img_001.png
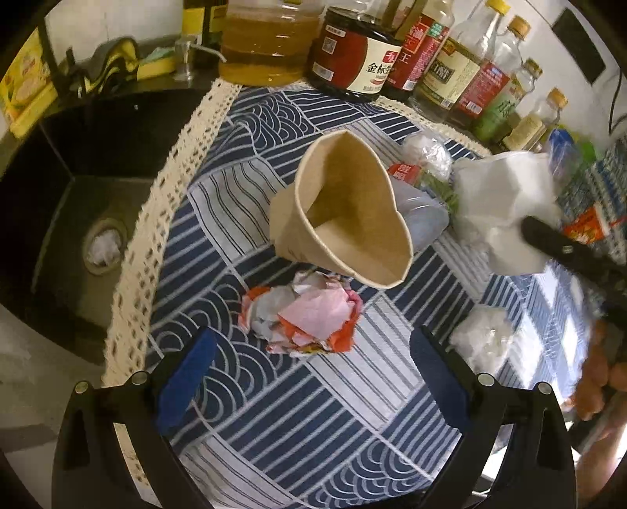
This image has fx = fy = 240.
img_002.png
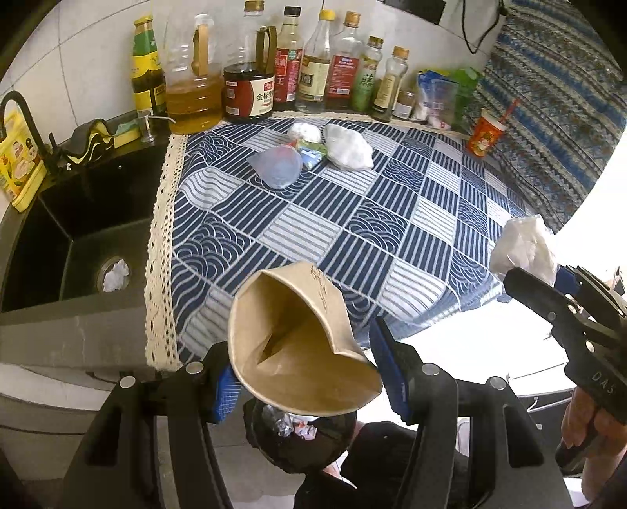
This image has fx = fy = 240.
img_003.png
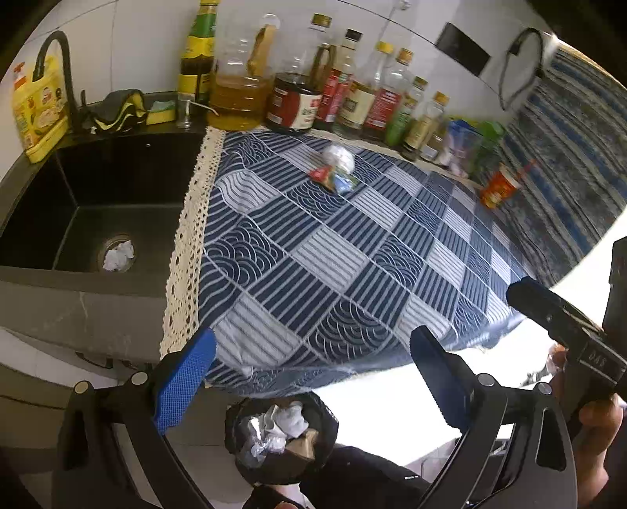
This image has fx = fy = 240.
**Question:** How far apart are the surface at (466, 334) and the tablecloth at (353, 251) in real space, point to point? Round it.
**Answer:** 23 centimetres

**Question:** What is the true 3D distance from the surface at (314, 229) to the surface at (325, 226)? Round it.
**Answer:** 2 centimetres

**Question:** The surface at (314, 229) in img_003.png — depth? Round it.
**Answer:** 32 centimetres

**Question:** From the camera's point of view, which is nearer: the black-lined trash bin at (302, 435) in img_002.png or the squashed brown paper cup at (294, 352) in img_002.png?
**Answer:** The squashed brown paper cup

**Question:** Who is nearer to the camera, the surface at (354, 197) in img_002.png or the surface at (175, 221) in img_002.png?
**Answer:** The surface at (175, 221) in img_002.png

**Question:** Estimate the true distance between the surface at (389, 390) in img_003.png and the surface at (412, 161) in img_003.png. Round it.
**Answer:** 71 centimetres

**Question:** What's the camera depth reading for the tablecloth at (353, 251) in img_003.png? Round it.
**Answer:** 32 centimetres

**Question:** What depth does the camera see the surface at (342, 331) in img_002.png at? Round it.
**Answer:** 10 centimetres

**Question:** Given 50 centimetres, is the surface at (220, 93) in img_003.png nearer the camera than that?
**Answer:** Yes

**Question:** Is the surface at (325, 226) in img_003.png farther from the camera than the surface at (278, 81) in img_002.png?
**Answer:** No

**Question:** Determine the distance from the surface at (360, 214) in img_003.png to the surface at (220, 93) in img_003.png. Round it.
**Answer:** 33 centimetres

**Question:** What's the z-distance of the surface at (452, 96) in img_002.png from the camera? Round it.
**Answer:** 49 centimetres

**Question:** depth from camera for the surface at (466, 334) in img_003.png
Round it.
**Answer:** 31 centimetres

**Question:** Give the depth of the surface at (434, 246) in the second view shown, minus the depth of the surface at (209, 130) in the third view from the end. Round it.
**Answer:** 12 centimetres

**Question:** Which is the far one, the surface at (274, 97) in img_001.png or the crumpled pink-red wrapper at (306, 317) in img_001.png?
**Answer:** The surface at (274, 97) in img_001.png

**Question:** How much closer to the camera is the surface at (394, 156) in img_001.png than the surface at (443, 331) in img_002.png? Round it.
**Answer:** 92 centimetres

